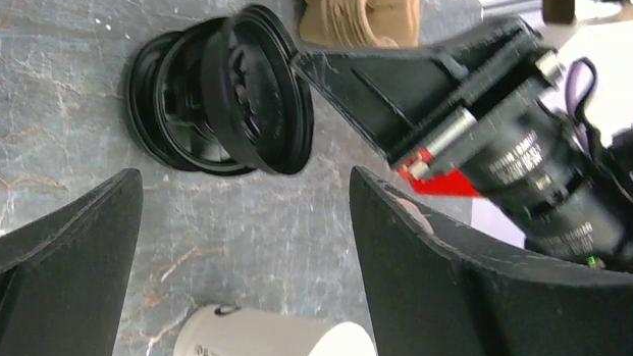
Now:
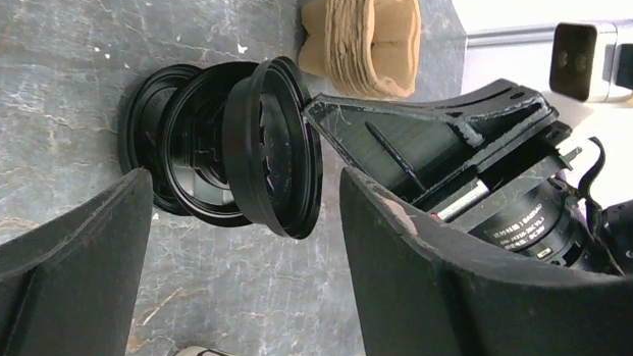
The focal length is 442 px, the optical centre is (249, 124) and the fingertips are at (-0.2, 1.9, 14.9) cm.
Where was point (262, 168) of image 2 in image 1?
[242, 113]
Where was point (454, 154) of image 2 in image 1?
[441, 90]
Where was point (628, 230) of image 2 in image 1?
[632, 153]
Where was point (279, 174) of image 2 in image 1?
[267, 121]
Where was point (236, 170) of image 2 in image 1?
[219, 119]
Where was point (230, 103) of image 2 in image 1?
[208, 53]
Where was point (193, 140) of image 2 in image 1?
[185, 96]
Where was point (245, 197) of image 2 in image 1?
[234, 148]
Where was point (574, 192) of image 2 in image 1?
[571, 120]
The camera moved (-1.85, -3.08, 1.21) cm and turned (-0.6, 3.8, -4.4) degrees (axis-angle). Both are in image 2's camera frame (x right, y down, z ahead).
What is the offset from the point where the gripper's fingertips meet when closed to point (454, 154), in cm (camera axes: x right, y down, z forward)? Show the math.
Match in image 1: (441, 90)
Lens distortion: small
Corrected for the turn = (441, 90) rotated by (0.6, -3.8, 4.4) degrees = (409, 100)
Shift in y = 100 - 154 = -54 px
Pixels from centre = 100 - 124 = -24 px
Depth = (focal length · move down - pixels from centre · move ahead) / shift = (442 · (-3.08) - (-24) · 1.21) / (-54) = (-1361.36 - (-29.04)) / (-54) = -1332.32 / (-54) = 24.7 cm
Right of the camera = (x - centre x) · depth / focal length = (454 - 249) · 24.7 / 442 = 11.5 cm
Down from the camera = (y - centre y) · depth / focal length = (154 - 124) · 24.7 / 442 = 1.7 cm
Offset = (right, down, depth) - fingertips = (11.5, 1.7, 24.7) - (-0.2, 1.9, 14.9) = (11.7, -0.2, 9.8) cm
Between the fingers? no
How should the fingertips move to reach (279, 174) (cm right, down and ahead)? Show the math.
Match in image 1: (267, 121)
Lens distortion: small
Corrected for the turn = (267, 121) rotated by (0.6, -3.8, 4.4) degrees = (238, 117)
Shift in y = 117 - 174 = -57 px
Pixels from centre = 117 - 124 = -7 px
Depth = (focal length · move down - pixels from centre · move ahead) / shift = (442 · (-3.08) - (-7) · 1.21) / (-57) = (-1361.36 - (-8.47)) / (-57) = -1352.89 / (-57) = 23.7 cm
Right of the camera = (x - centre x) · depth / focal length = (279 - 249) · 23.7 / 442 = 1.6 cm
Down from the camera = (y - centre y) · depth / focal length = (174 - 124) · 23.7 / 442 = 2.7 cm
Offset = (right, down, depth) - fingertips = (1.6, 2.7, 23.7) - (-0.2, 1.9, 14.9) = (1.8, 0.8, 8.8) cm
Between the fingers? no
